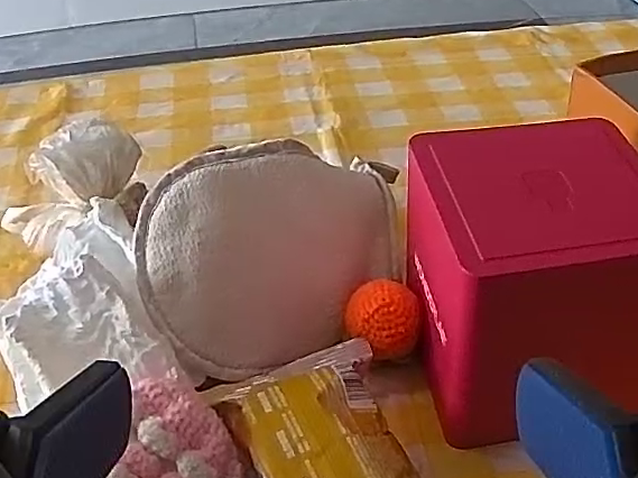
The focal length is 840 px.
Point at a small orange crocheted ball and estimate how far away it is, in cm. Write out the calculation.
Location: (384, 316)
Endpoints: (382, 278), (382, 362)
Apparent size = 362 - 278 = 84 px
True size ~ 4.4 cm
Distance = focal length * true size / apparent size = 840 * 4.4 / 84 = 44.0 cm
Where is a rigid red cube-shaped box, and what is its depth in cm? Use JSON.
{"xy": [544, 269], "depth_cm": 34.7}
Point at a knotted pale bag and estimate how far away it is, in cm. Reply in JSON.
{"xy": [84, 157], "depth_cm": 47.1}
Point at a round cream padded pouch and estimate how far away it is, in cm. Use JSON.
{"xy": [264, 258], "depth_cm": 43.6}
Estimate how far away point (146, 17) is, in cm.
191.4
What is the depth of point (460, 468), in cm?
39.6
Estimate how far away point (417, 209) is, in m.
0.42
